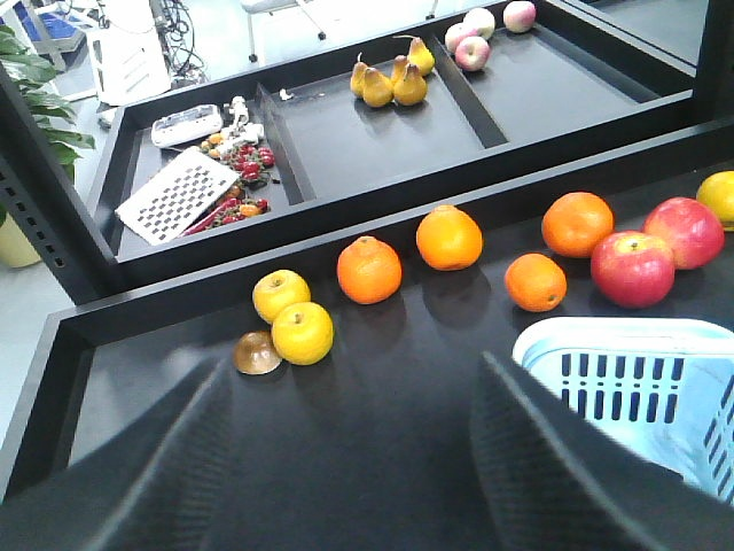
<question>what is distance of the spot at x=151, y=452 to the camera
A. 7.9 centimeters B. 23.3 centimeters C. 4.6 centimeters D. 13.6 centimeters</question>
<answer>A.</answer>
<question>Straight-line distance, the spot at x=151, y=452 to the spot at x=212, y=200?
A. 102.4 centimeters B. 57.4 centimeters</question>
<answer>A.</answer>
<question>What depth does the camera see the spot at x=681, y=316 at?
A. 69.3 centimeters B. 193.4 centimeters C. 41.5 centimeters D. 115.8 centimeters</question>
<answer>A.</answer>
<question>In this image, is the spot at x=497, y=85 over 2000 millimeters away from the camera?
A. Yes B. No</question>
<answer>B.</answer>
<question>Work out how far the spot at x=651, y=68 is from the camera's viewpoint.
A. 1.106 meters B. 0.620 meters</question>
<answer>A.</answer>
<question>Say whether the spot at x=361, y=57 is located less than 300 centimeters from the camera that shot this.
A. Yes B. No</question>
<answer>A.</answer>
